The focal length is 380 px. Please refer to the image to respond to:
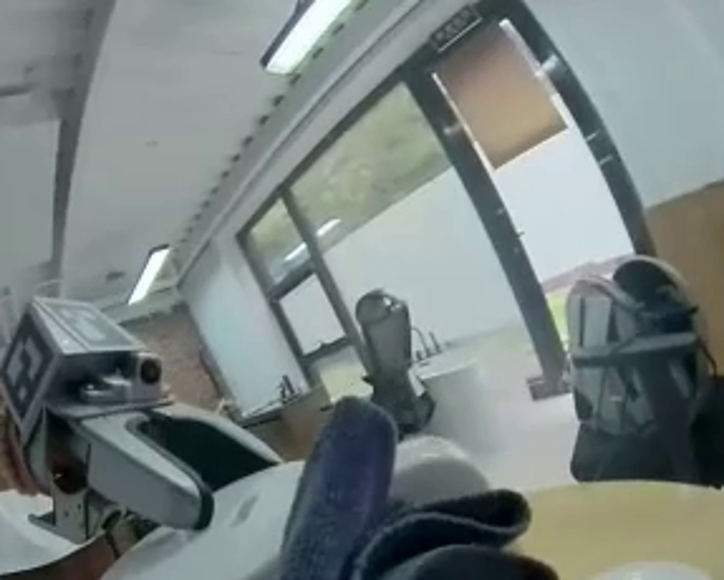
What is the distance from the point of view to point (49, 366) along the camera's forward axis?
167 millimetres

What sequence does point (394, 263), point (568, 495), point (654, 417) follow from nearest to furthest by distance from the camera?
point (568, 495) → point (654, 417) → point (394, 263)

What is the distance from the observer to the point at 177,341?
4584 millimetres

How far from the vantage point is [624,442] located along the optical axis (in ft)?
2.44

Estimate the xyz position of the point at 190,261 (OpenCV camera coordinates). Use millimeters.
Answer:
(-2015, -420, 4365)

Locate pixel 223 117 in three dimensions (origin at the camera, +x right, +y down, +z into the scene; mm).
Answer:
(-994, -1344, 2803)

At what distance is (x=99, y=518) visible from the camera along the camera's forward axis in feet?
0.55

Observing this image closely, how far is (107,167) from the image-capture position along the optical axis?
247.2cm

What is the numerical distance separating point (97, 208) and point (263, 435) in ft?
7.61

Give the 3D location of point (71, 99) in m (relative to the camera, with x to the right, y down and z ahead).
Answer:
(-1.408, -1.083, 1.649)

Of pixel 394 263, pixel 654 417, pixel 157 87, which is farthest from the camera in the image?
pixel 394 263

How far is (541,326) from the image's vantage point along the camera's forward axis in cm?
256.3

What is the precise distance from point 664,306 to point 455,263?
215.7 cm

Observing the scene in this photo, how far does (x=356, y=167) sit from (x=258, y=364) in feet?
7.87

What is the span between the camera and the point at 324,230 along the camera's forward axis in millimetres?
3583

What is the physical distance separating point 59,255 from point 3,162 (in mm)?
1410

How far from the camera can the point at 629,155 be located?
193.7 centimetres

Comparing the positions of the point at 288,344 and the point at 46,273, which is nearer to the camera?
the point at 46,273

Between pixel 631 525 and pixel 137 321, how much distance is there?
5.06 m

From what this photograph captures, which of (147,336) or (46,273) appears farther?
(147,336)

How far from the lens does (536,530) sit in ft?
1.17

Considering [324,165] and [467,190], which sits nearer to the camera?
[467,190]

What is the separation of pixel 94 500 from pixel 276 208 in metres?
3.87
